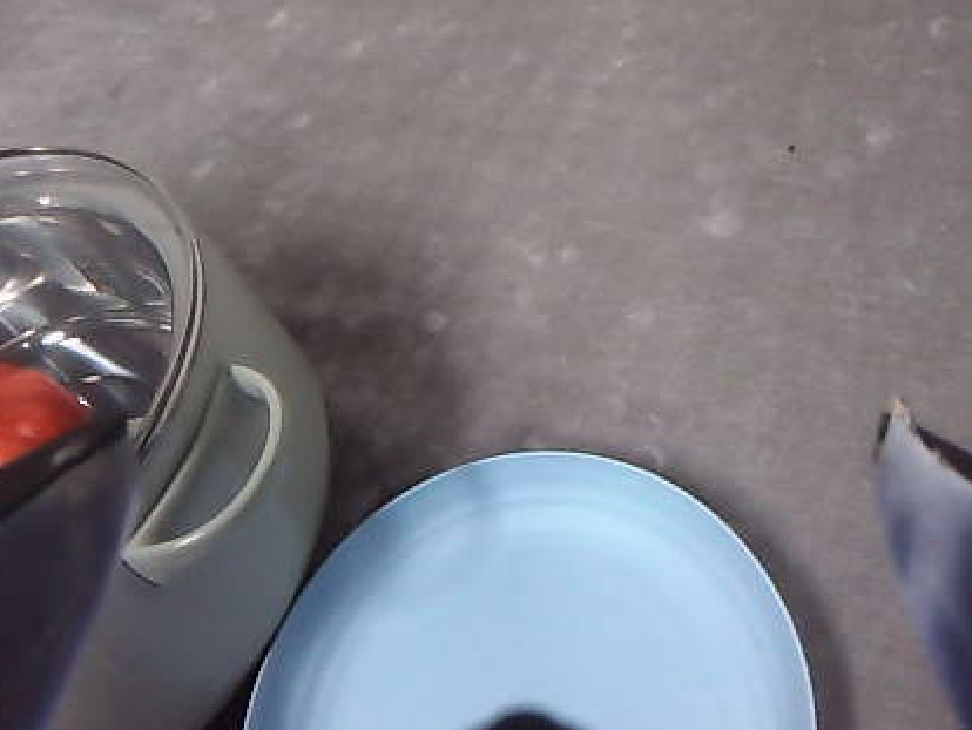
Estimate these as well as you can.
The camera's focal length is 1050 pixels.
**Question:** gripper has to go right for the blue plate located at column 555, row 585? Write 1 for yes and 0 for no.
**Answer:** 1

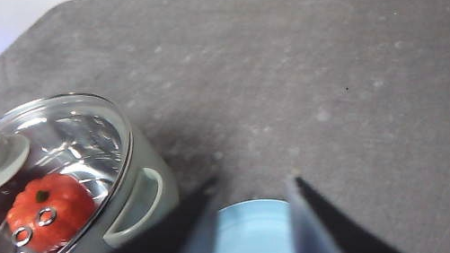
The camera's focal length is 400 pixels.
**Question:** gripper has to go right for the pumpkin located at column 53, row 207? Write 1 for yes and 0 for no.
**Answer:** 0

